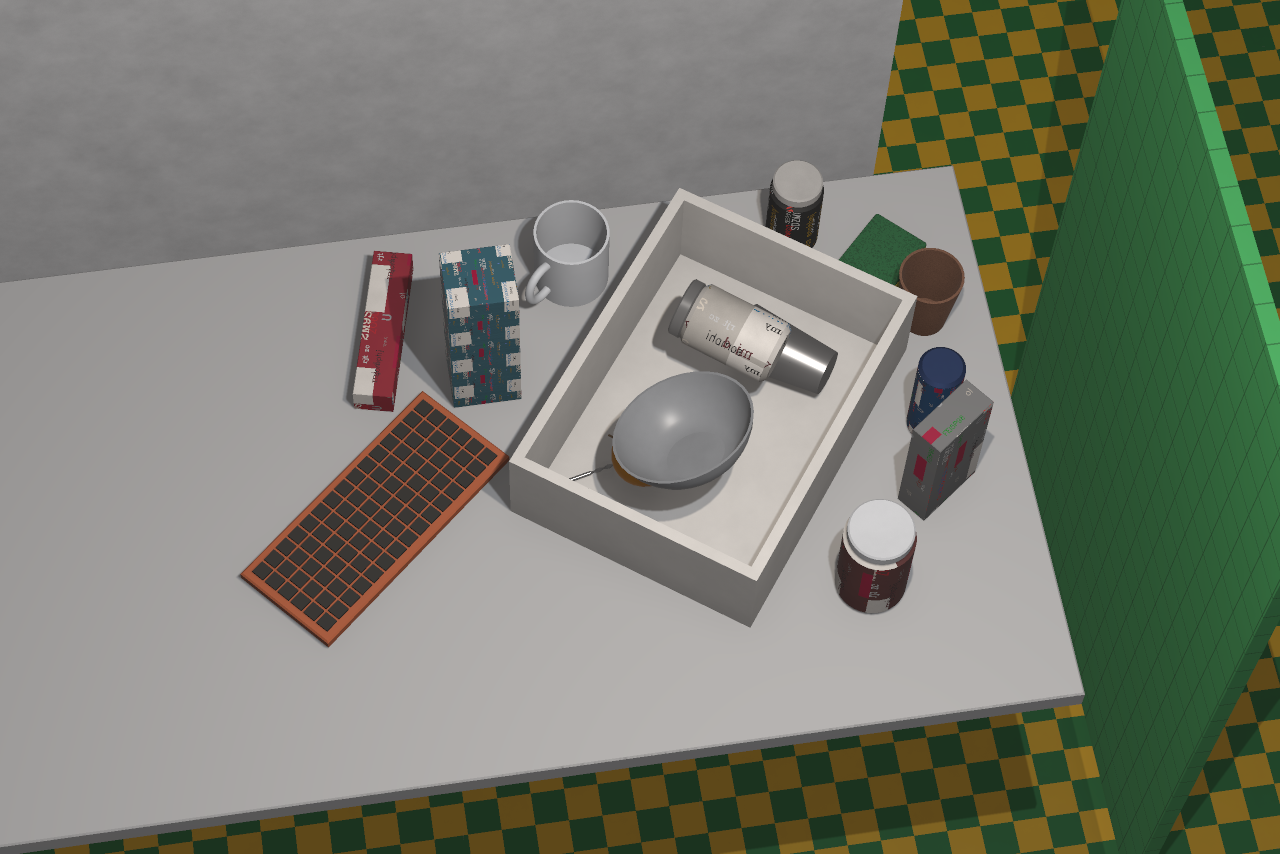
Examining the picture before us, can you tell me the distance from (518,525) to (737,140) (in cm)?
88.5

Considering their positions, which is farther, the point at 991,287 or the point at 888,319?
the point at 991,287

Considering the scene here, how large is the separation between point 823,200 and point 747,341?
31.9 centimetres

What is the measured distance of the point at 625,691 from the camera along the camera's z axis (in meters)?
3.19

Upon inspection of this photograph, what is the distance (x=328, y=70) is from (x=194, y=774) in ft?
3.22

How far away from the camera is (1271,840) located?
12.589ft

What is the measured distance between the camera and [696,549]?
3.14 m

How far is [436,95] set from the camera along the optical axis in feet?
12.35

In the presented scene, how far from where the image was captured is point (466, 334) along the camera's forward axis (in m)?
3.21

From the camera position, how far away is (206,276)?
3427mm

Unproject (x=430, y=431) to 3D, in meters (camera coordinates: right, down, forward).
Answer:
(-0.236, 0.005, 3.318)

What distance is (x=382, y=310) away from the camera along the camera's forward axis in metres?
3.37

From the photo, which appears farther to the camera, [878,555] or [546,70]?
[546,70]

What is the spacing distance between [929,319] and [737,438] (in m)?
0.30

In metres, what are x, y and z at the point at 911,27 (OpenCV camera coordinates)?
(0.409, -0.601, 4.438)

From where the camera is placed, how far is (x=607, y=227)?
11.027 feet

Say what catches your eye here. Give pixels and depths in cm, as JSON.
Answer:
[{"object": "can", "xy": [934, 382], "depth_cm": 322.9}, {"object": "jar", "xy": [729, 330], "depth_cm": 325.1}]
